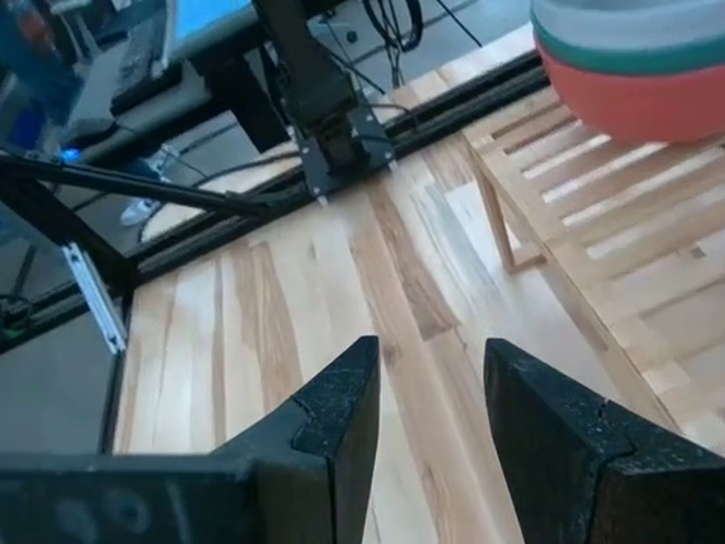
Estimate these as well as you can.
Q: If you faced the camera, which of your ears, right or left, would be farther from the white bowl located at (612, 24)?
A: Right.
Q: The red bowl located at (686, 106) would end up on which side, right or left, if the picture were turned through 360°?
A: Right.
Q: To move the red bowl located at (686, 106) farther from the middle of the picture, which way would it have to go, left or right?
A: Right.
